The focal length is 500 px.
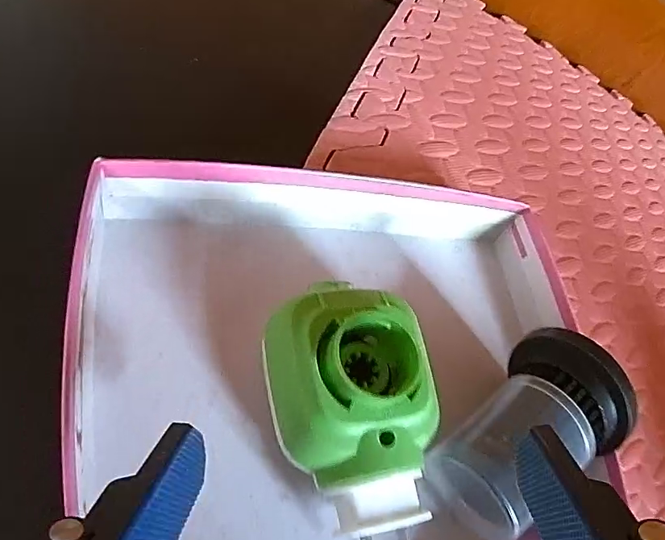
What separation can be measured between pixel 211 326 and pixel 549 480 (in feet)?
0.399

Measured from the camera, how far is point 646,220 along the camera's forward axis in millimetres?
325

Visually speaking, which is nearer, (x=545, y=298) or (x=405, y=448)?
(x=405, y=448)

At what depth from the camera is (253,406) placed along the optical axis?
0.529 feet

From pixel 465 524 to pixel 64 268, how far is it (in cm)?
19.5

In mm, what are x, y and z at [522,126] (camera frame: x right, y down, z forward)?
(132, -102, 320)

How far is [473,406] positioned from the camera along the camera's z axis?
0.623 ft

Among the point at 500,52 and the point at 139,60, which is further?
the point at 500,52

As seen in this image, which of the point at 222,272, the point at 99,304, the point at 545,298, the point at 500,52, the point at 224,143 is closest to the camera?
the point at 99,304

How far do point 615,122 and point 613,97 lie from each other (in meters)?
0.054

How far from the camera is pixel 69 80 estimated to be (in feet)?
0.858

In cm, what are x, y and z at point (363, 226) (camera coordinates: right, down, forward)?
(1.3, -1.9, 21.3)

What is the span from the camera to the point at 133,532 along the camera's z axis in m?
0.072

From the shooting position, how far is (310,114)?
0.966 ft

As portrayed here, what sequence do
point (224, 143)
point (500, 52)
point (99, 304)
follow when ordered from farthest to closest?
point (500, 52) > point (224, 143) > point (99, 304)

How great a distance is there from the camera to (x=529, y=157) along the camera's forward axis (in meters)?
0.302

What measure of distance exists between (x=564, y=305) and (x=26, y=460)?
229 mm

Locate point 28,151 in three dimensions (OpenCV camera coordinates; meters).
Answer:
(-0.164, -0.065, 0.226)

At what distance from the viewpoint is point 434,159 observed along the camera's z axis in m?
0.266

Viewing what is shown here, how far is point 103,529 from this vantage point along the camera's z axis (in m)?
0.071

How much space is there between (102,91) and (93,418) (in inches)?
8.10

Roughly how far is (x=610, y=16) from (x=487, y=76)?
0.617ft

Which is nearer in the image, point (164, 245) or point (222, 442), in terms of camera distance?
point (222, 442)
